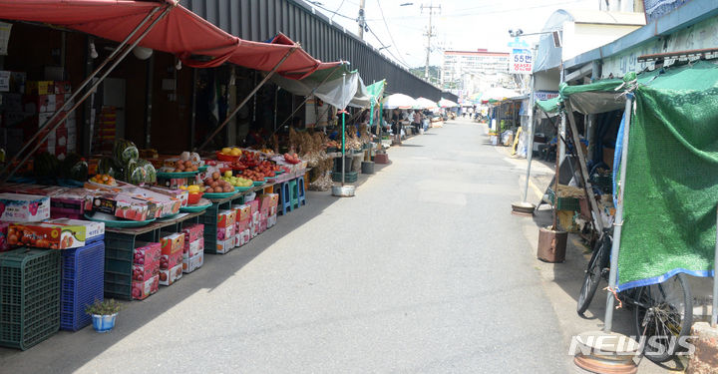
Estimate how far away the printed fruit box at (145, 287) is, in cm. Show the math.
Endpoints: (131, 292), (158, 284)
Actual span: about 30.0 cm
Span in pixels = sqrt((158 - 131)^2 + (292 - 284)^2) = 28 px
Focal length: about 610 px
Distance = focal length * actual span / span in pixels = 610 * 30.0 / 28 = 653.6 cm
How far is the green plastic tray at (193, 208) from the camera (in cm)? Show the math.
Endpoints: (179, 209), (211, 206)
Actual span: about 38.9 cm
Span in pixels = sqrt((211 - 179)^2 + (209 - 206)^2) = 32 px
Distance = focal length * actual span / span in pixels = 610 * 38.9 / 32 = 741.5 cm
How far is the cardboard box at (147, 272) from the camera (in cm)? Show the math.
Endpoints: (132, 273), (159, 271)
Actual span: about 28.3 cm
Span in pixels = sqrt((159 - 132)^2 + (273 - 271)^2) = 27 px
Distance = focal length * actual span / span in pixels = 610 * 28.3 / 27 = 639.4 cm
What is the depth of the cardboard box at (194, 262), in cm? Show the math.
Endpoints: (189, 254), (189, 273)
Actual span: about 23.6 cm
Span in pixels = 273 - 254 = 19 px
Distance = focal length * actual span / span in pixels = 610 * 23.6 / 19 = 757.7 cm
